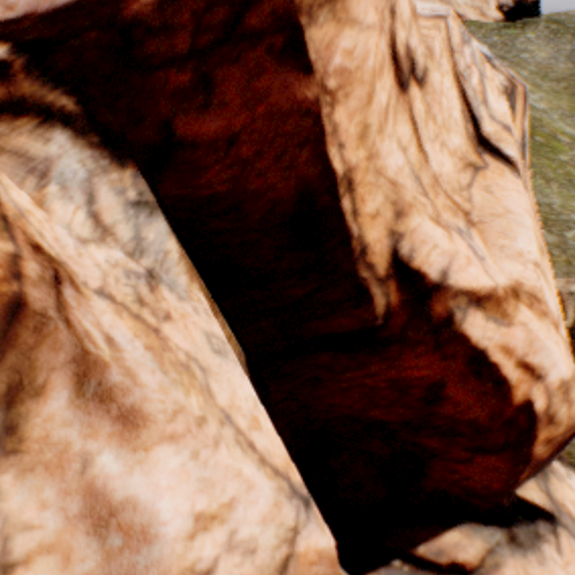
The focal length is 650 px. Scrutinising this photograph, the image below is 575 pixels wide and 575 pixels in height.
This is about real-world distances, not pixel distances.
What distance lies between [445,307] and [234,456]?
3.84m

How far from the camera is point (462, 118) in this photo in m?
11.2

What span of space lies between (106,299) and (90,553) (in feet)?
6.46

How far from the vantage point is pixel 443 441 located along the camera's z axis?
8.85m

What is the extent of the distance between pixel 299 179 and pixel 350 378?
279cm

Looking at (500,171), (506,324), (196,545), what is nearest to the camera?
(196,545)

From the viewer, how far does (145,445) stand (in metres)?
4.71

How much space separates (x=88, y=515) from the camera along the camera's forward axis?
14.2 feet

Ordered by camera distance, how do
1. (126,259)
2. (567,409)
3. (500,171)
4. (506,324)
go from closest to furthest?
1. (126,259)
2. (506,324)
3. (567,409)
4. (500,171)

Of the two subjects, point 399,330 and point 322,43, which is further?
point 399,330

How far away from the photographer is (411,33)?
8.64 metres

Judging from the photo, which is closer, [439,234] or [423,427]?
[439,234]

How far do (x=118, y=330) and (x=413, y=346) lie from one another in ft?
13.1

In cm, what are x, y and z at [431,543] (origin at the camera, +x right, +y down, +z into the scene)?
(196, 354, 940)

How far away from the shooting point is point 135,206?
6142 millimetres

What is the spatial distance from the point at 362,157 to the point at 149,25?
273 centimetres

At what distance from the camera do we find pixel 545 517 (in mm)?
10346

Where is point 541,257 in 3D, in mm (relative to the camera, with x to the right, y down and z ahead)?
(3981, -507, 10760)

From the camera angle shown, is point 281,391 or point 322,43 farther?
point 281,391

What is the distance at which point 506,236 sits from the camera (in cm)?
999

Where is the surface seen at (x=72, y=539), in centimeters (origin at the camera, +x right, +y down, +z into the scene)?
(-143, 166, 424)

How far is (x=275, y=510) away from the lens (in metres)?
5.27

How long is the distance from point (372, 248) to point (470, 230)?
2.34 meters
